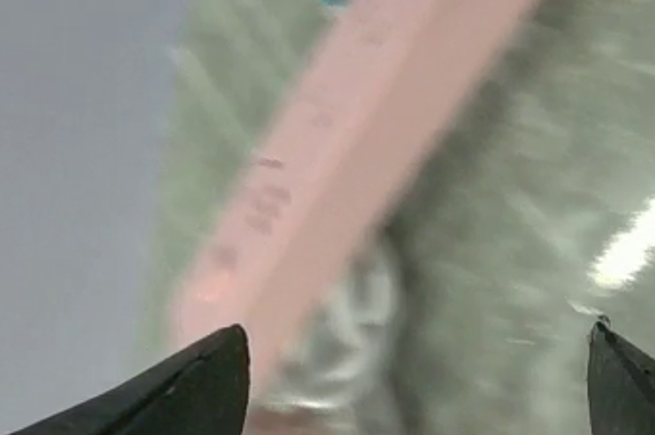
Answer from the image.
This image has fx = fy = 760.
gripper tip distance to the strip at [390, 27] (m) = 0.092
